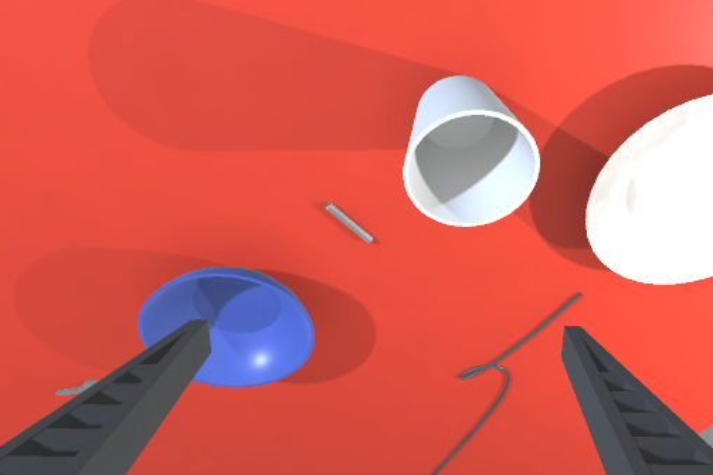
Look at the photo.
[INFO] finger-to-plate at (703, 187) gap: 38.0 centimetres.
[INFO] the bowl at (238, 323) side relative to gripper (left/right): Left.
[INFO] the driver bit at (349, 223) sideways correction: 5.4 centimetres left.
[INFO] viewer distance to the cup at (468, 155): 39.1 centimetres.
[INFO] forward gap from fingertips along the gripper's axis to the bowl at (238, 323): 31.5 centimetres.
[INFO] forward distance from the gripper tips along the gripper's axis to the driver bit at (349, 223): 28.7 centimetres.
